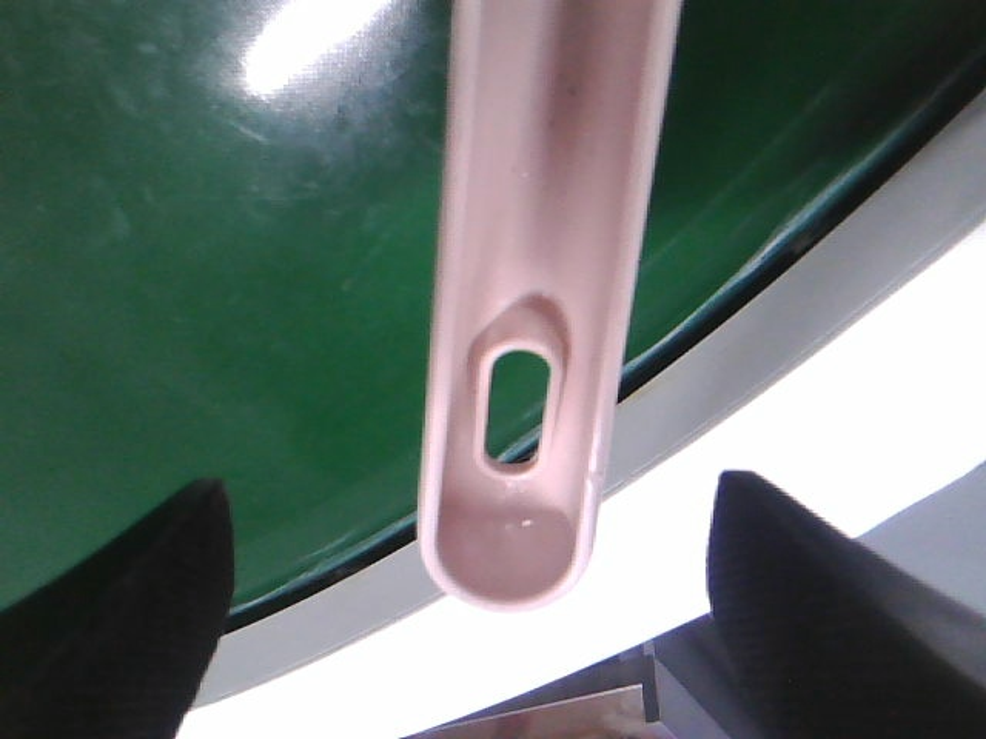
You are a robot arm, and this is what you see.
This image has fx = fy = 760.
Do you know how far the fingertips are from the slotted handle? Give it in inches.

3.1 inches

